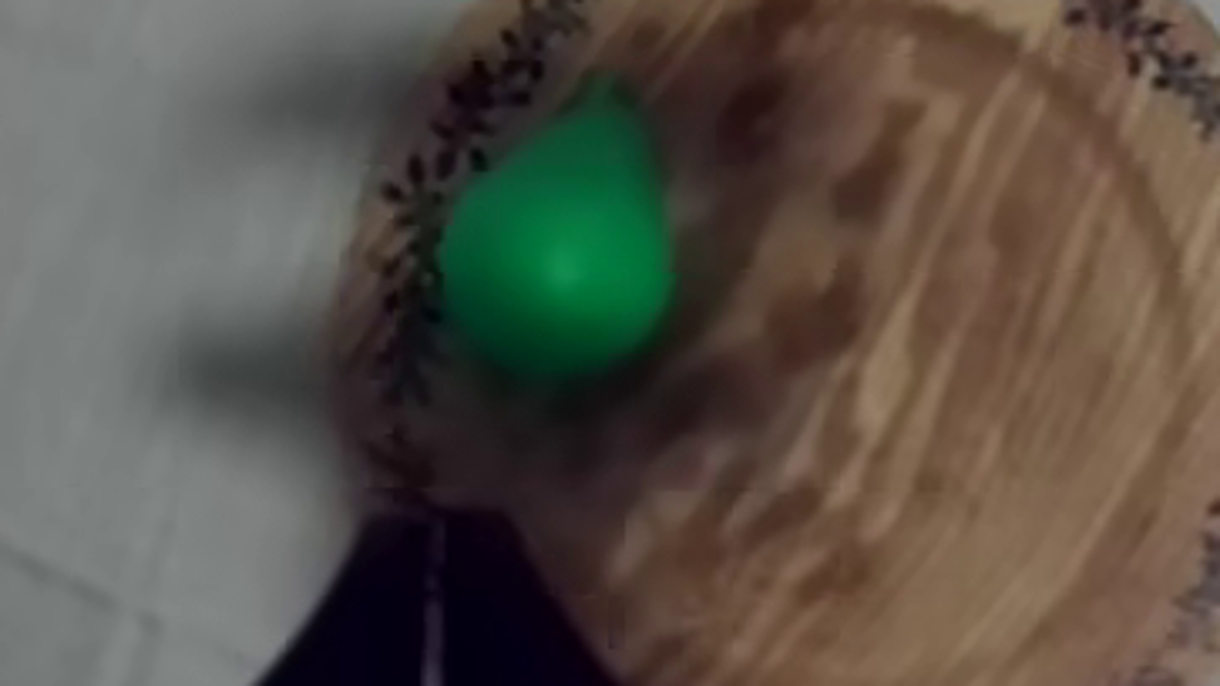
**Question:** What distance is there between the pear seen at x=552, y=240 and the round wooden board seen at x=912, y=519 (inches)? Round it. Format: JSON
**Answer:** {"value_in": 6}

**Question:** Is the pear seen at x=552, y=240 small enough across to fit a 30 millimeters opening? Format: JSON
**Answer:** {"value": false}

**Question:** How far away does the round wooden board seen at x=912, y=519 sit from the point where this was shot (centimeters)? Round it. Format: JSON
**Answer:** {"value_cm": 37}

